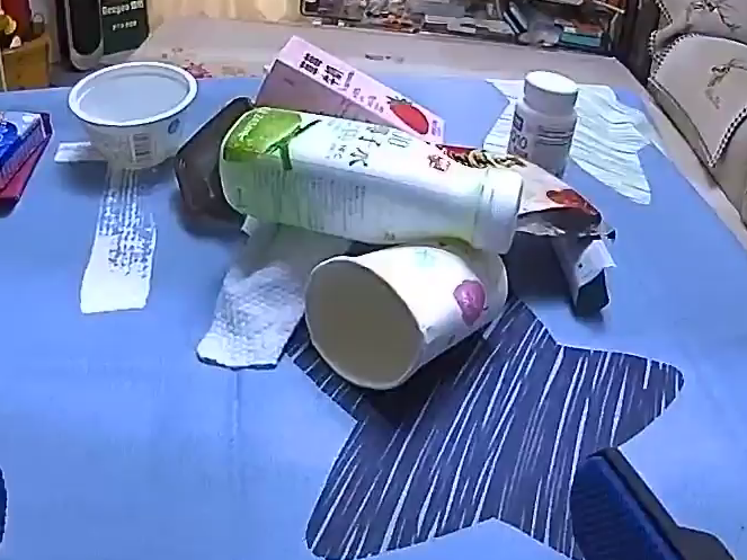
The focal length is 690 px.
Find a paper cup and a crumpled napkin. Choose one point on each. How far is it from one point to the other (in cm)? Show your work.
Paper cup: pixel (403, 312), depth ≈ 30.0 cm
Crumpled napkin: pixel (251, 307), depth ≈ 36.1 cm
Difference across the image ≈ 6.9 cm
Depth difference = 36.1 − 30.0 = 6.1 cm
Distance = √(difference across the image² + depth difference²) = √(6.9² + 6.1²) = 9.2 cm
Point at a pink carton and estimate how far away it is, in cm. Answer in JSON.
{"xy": [341, 92], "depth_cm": 43.0}
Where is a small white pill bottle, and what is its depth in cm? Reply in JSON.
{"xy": [544, 121], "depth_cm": 45.7}
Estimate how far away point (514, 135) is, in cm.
48.2
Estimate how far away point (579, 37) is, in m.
2.384
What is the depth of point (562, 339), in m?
0.366
